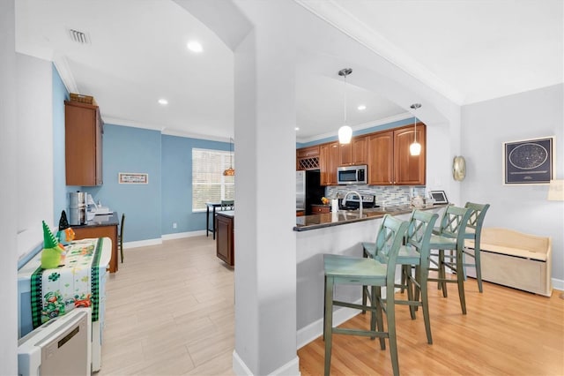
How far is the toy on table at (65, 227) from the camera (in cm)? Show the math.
Edges: (61, 212), (73, 240)
Physical size ≈ 27.3 cm
Size in pixels = √((73 - 61)² + (240 - 212)²) = 30 px
Focal length ≈ 230 px
Depth = focal length × physical size / size in pixels = 230 × 27.3 / 30 = 209.3 cm
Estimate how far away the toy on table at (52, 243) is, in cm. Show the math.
Edges: (45, 221), (43, 268)
Physical size ≈ 31.3 cm
Size in pixels = √((45 - 43)² + (268 - 221)²) = 47 px
Depth = focal length × physical size / size in pixels = 230 × 31.3 / 47 = 153.2 cm
